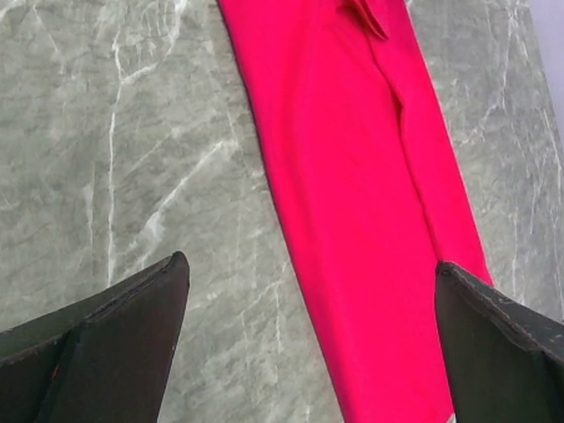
how far is the red cloth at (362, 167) in front of gripper along the direction its pointing
Roughly 23.7 centimetres ahead of the tips.
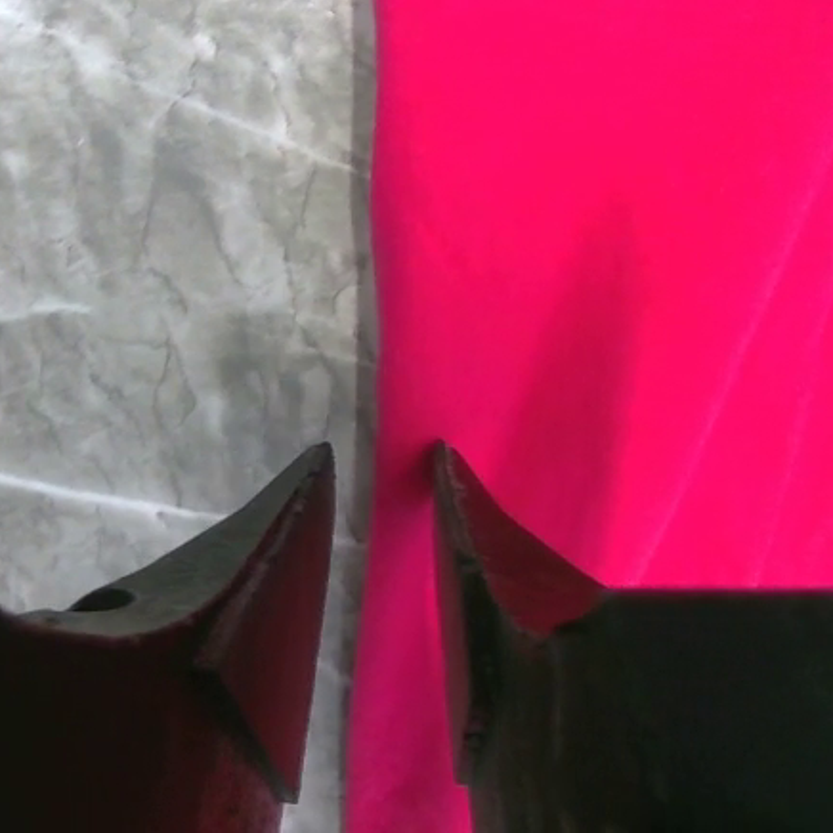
how far is the red cloth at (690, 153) in front of gripper along the direction its pointing
Roughly 4.4 centimetres ahead of the tips.
